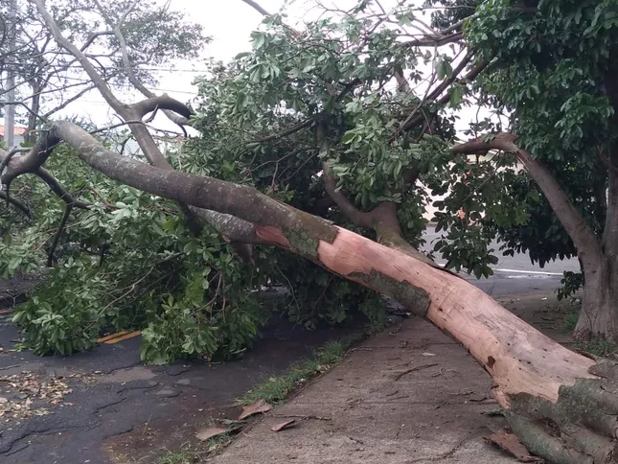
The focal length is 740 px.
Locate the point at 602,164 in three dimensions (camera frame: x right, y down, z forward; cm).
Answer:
(309, -71, 765)

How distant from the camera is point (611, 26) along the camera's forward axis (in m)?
5.98

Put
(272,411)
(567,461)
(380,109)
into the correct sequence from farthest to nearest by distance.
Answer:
(380,109) > (272,411) > (567,461)

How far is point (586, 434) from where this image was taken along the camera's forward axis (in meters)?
4.16

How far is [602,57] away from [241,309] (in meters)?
4.34

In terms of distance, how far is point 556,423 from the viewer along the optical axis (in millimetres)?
4418

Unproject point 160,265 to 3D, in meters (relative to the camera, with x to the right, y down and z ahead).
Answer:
(-1.65, 0.36, 8.46)

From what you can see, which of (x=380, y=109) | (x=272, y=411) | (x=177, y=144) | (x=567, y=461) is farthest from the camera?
(x=177, y=144)

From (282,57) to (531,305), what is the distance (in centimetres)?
528

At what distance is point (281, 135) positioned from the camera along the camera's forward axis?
803 cm

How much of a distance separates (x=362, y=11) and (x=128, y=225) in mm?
3332

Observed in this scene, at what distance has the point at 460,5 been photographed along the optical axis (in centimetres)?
931

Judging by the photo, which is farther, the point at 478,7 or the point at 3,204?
the point at 3,204

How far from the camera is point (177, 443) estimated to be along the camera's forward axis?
18.3 ft

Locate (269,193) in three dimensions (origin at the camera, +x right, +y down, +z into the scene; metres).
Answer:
(-0.41, -0.41, 7.92)

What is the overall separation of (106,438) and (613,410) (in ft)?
11.9

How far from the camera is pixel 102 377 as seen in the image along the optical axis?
7.31 meters

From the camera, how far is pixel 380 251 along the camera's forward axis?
579 centimetres

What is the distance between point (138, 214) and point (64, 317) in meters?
1.34

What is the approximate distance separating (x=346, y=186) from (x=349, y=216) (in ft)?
1.21

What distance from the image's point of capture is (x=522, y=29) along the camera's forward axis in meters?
6.50

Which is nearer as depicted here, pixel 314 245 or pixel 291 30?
pixel 314 245
